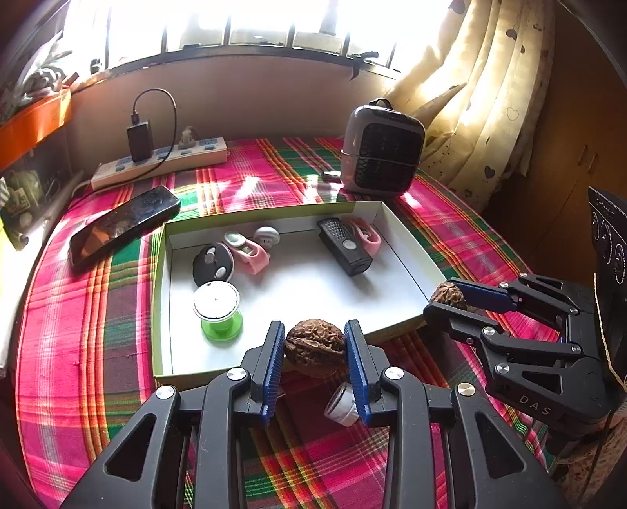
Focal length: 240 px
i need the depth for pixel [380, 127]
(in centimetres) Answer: 26.9
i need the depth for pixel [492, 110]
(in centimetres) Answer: 47.8
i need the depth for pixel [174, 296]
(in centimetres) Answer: 18.3
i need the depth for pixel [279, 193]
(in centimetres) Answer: 31.5
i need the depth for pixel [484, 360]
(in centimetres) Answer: 9.9
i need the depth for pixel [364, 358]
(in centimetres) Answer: 8.7
